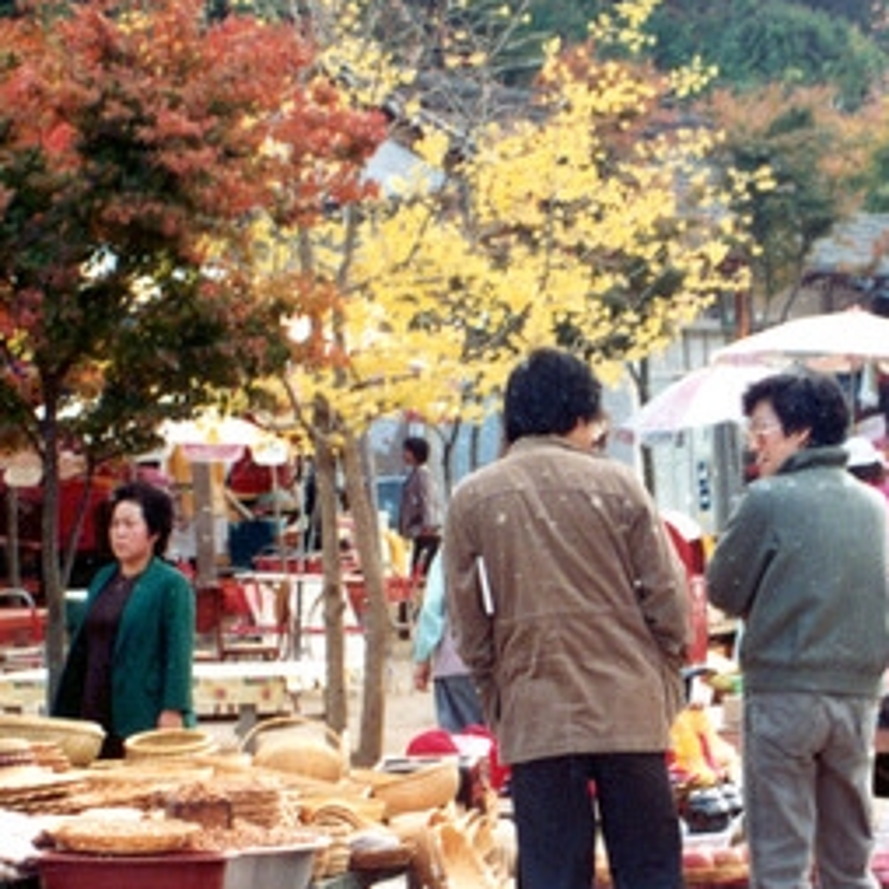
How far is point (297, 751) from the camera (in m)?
10.578
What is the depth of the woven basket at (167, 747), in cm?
964.8
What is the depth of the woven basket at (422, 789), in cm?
1059.4
